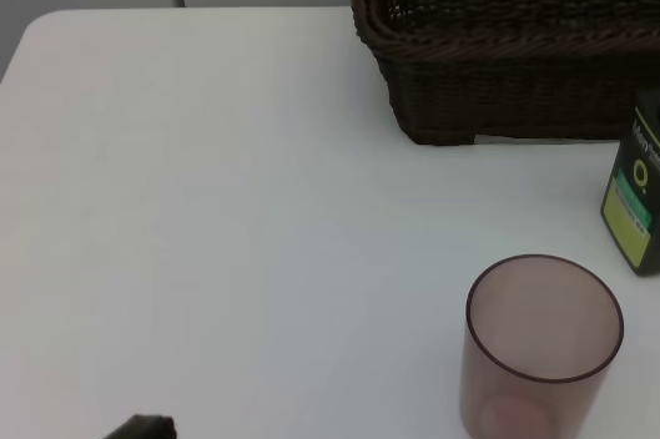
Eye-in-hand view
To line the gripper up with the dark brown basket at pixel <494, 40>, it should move 5.1 cm right and 1.4 cm up.
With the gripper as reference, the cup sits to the right.
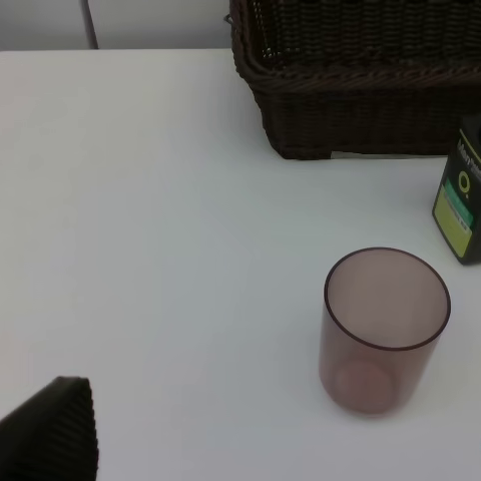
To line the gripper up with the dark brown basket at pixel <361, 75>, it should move 6.2 cm right and 1.4 cm up.
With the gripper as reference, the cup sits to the right.
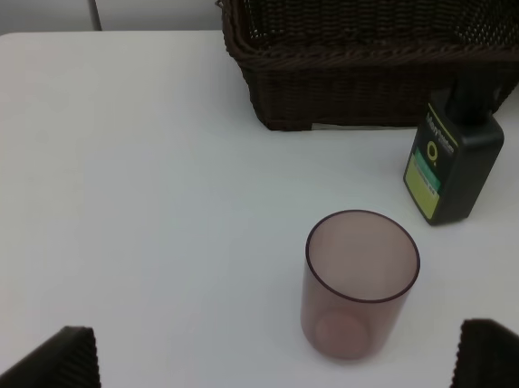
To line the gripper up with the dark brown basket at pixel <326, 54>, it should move 5.1 cm right and 1.4 cm up.
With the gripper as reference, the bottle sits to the right.
